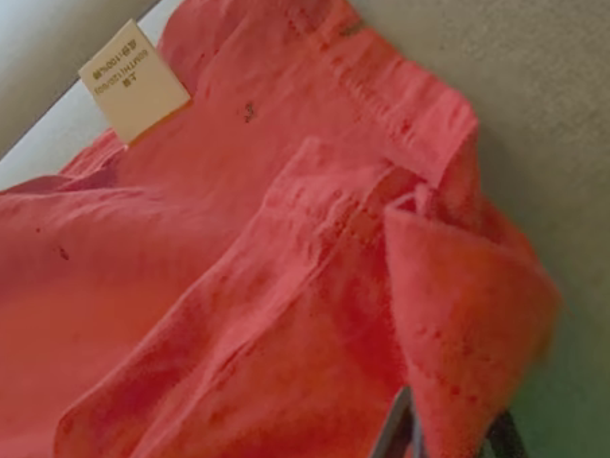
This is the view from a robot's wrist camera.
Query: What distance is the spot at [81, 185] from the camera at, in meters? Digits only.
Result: 0.230
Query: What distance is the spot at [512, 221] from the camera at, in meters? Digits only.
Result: 0.127
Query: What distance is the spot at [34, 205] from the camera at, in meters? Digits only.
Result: 0.221
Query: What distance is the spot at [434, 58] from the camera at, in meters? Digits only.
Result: 0.171
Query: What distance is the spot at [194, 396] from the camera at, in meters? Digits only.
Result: 0.134
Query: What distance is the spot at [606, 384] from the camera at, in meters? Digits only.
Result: 0.102
